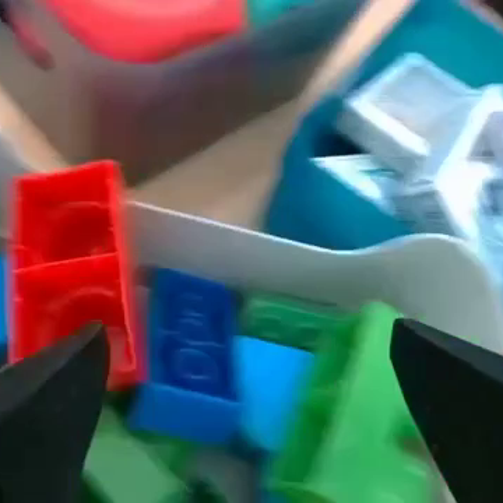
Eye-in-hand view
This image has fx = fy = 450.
[request] Relative to my fingertips, how far to the side is the red brick located at (70,266)? [millimeters]
[reply] Left 48 mm
[request] Would the gripper still be short of the red brick located at (70,266) after advancing 10 mm in the direction it points? (yes/no)
[reply] Yes
[request] how far up or down should you move the gripper, in its own frame, to line up on the red brick located at (70,266)? [millimeters]
[reply] Up 10 mm
